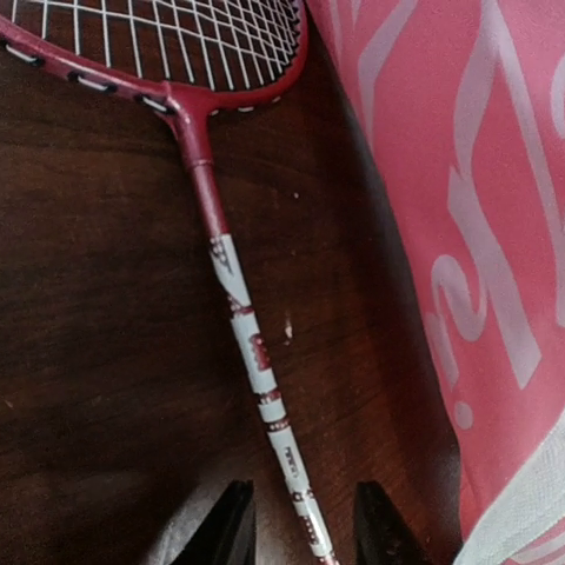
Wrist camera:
Is the racket at 190,59 located on the left relative to the gripper in this image? Reply YES or NO.
YES.
How far must I push the gripper forward so the fingertips line up with the racket at 190,59? [millimetres]
74
From what the wrist cam shows, up or down to be dead-on the racket at 190,59?
up
